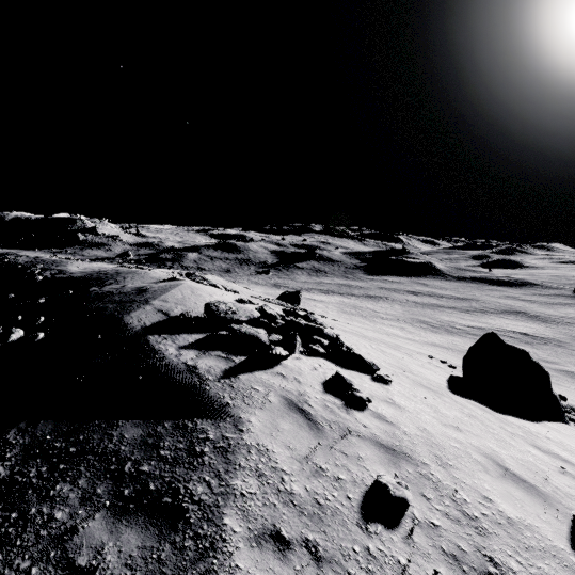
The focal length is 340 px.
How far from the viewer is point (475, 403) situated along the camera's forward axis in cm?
1095

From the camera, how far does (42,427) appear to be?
563 centimetres

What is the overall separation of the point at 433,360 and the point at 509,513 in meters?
16.2

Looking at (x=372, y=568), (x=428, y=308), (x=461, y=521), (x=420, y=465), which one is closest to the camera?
(x=372, y=568)

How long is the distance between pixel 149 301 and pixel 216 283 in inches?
364

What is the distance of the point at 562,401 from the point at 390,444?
1622 centimetres

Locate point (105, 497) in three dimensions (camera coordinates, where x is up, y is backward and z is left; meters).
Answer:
(-2.68, -4.29, 2.32)

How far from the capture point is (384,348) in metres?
17.1

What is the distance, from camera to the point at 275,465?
16.6ft

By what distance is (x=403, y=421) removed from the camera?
7607 mm

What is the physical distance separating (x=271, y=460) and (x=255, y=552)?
55.3 inches

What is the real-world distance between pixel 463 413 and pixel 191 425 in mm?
7396

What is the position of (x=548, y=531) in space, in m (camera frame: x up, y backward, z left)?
(-3.76, -5.54, -3.99)

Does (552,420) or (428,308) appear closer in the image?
(552,420)

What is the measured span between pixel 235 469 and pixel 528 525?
15.2 feet

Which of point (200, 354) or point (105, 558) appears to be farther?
point (200, 354)

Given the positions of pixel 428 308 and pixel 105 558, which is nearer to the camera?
pixel 105 558

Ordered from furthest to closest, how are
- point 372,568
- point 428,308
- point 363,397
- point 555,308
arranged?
point 555,308 > point 428,308 > point 363,397 > point 372,568

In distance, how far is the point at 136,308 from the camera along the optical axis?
1061cm

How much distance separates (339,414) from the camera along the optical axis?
7.05m

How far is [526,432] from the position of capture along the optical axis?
31.6ft

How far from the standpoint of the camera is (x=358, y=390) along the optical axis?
26.3 ft

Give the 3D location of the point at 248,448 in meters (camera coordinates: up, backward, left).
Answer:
(-2.46, -5.22, 0.62)
